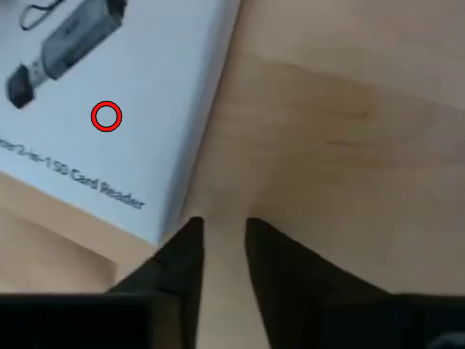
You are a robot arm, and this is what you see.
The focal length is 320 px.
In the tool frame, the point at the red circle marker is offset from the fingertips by 39mm to the left, 38mm up and 6mm forward.
